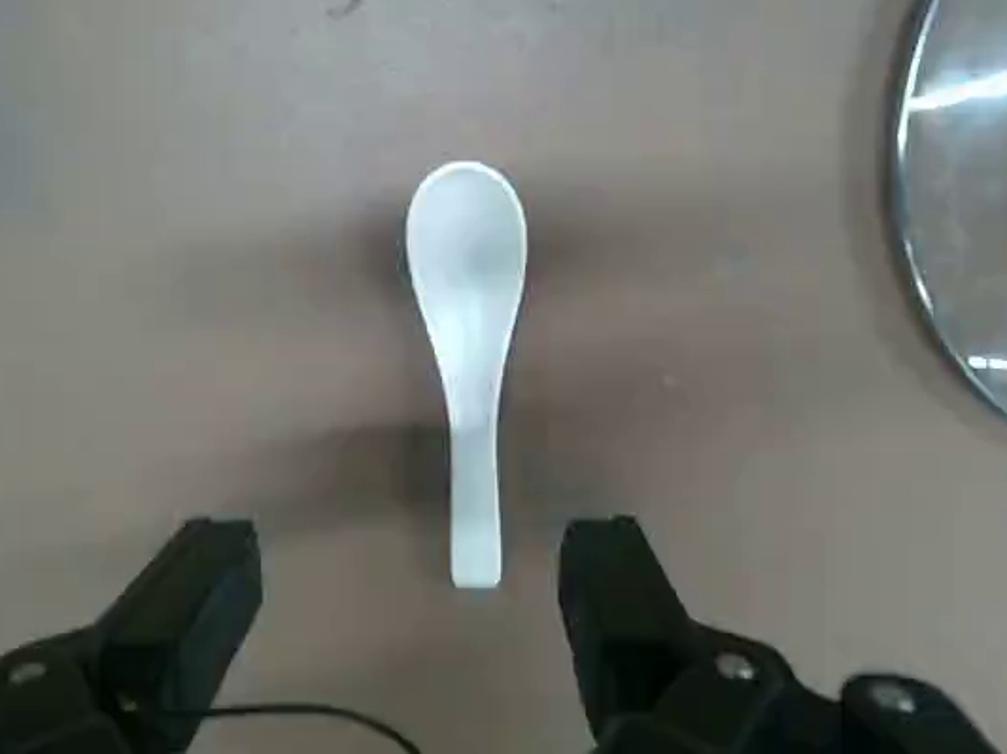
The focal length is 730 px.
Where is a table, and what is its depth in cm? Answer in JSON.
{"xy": [138, 322], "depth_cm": 23.3}
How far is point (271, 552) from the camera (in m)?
0.250
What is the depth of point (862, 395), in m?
0.243
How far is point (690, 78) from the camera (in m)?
0.221
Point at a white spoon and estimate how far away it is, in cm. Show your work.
Pixel: (471, 359)
Endpoints: (465, 161), (465, 588)
Apparent span = 588 - 161 = 427 px
Real span ≈ 14.4 cm
Depth = focal length × real span / apparent span = 730 × 14.4 / 427 = 24.6 cm
